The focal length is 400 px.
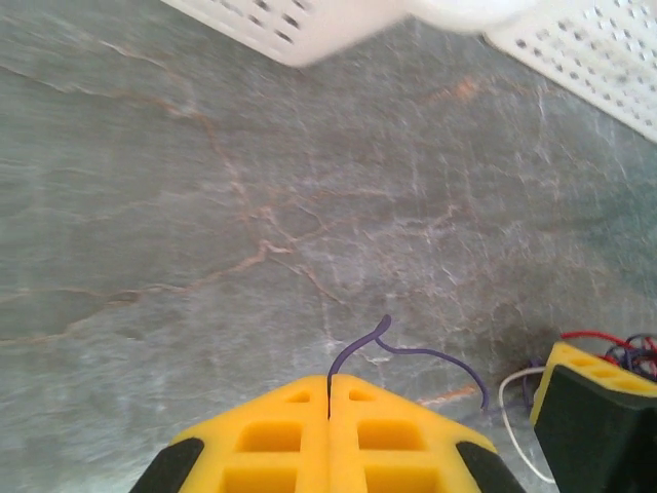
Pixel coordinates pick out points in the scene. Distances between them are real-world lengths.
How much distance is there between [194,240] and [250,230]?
0.079 ft

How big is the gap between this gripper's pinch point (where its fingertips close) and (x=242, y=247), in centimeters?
9.4

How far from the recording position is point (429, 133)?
0.717ft

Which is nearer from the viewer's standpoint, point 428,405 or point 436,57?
point 428,405

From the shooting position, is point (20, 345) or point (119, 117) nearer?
point (20, 345)

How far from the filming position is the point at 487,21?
0.097 m

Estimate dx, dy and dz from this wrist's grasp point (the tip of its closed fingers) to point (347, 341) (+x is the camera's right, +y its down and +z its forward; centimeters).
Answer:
(1.0, 0.9, 9.3)

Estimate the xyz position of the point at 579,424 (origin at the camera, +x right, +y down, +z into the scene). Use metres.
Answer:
(0.097, 0.067, 0.151)

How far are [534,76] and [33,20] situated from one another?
0.875ft

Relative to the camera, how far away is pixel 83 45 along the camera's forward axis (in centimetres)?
15.7

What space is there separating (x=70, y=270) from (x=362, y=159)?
135 millimetres

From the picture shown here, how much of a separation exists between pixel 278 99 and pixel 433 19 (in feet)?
0.346

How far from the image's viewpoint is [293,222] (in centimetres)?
18.3

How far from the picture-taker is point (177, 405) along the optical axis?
157 mm

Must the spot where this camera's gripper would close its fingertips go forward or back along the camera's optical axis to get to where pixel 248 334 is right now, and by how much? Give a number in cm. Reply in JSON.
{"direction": "forward", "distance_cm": 7.6}

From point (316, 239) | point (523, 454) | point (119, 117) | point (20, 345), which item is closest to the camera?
point (20, 345)

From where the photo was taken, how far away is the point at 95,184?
6.05 inches

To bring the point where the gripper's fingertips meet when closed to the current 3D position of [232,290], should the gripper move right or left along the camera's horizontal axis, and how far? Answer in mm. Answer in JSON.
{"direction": "left", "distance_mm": 39}

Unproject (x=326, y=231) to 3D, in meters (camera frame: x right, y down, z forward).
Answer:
(0.002, -0.007, 0.189)

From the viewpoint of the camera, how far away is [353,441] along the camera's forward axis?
65 millimetres

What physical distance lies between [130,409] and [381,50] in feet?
0.667

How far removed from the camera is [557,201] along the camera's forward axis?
25.2cm

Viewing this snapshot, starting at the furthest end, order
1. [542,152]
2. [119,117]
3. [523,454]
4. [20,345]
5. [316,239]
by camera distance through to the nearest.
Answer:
[542,152] > [523,454] > [316,239] > [119,117] > [20,345]

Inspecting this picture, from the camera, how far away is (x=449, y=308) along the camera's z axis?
8.31 inches

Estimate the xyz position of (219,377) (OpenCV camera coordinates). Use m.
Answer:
(-0.042, 0.053, 0.164)

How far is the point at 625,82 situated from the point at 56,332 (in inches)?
12.00
